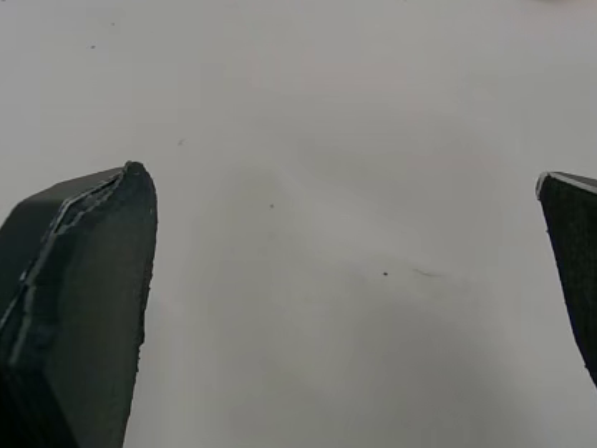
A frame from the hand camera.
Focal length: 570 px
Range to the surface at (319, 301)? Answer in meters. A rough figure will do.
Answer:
0.13 meters
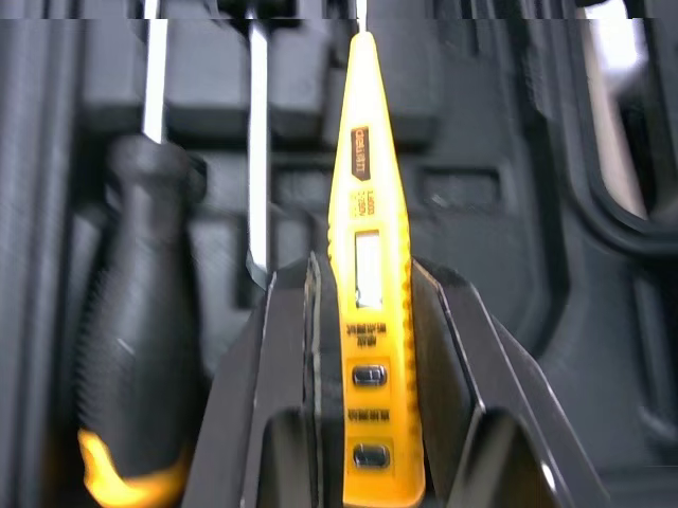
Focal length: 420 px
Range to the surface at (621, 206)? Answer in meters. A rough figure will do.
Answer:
0.12 meters
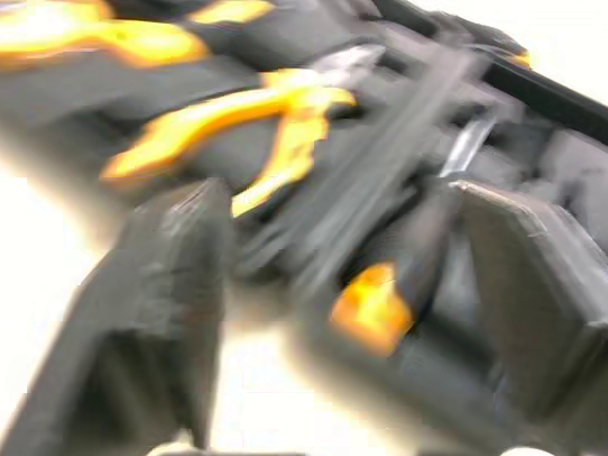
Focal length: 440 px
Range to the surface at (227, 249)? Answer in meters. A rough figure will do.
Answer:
0.09 meters
